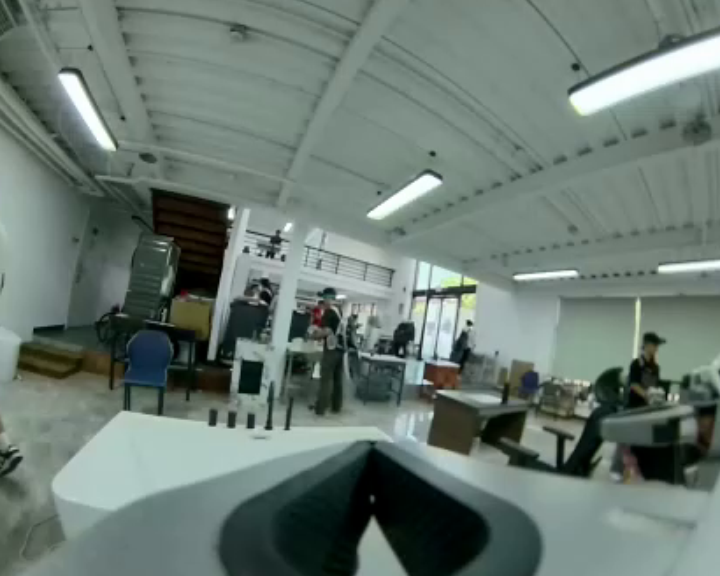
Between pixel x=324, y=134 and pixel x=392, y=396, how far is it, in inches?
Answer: approximately 159.4 inches
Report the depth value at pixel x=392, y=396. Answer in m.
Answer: approximately 4.414 metres
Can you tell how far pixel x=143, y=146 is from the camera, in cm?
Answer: approximately 220.1 centimetres
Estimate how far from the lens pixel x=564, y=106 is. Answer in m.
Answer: approximately 1.397 metres
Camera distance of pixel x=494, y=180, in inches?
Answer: approximately 99.3 inches
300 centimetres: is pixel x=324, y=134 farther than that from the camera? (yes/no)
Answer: no
